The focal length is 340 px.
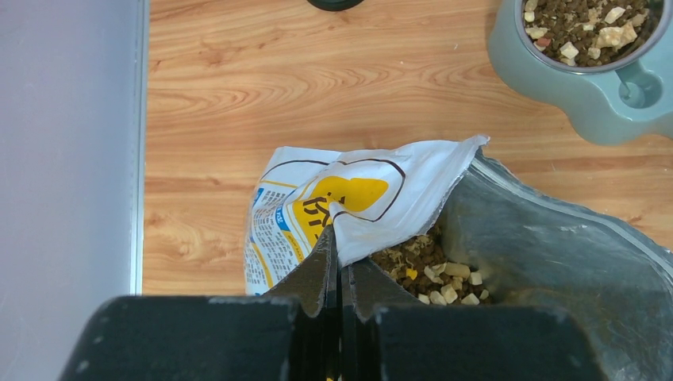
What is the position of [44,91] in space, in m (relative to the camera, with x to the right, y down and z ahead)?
(-0.359, -0.123, 0.409)

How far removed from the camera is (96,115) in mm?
468

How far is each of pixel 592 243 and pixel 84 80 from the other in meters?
0.575

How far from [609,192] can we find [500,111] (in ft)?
0.463

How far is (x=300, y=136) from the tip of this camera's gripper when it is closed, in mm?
304

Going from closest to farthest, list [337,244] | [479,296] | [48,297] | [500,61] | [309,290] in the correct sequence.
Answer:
[309,290], [337,244], [479,296], [500,61], [48,297]

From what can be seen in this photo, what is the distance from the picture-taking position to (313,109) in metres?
0.433

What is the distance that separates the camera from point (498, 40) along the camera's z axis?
365 millimetres

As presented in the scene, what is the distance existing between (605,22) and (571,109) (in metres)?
0.083

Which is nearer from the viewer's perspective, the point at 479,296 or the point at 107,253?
the point at 479,296

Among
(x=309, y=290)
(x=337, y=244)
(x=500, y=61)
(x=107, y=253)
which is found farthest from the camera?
(x=107, y=253)

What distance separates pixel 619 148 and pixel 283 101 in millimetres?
384

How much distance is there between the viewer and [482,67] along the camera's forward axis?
39.2cm

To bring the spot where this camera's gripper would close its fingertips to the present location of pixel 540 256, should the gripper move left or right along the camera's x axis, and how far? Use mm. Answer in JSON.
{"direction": "right", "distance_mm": 118}

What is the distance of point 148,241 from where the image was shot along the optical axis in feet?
1.556

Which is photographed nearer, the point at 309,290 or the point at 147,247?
the point at 309,290

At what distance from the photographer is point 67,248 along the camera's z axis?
433 millimetres

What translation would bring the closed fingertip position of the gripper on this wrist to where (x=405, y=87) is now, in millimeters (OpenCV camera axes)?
(76, -144, 260)

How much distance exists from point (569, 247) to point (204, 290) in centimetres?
42.0

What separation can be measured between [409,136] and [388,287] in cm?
33.5

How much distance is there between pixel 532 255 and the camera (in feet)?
0.670

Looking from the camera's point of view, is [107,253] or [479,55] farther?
[107,253]

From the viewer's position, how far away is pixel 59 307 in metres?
0.426

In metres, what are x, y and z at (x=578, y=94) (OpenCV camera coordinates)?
(0.234, -0.099, 0.337)

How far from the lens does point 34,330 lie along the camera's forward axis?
0.401 meters

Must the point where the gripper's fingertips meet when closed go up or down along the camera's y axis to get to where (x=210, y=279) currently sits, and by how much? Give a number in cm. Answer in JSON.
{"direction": "down", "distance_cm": 9.5}

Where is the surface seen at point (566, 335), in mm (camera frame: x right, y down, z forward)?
(22, 14, 34)
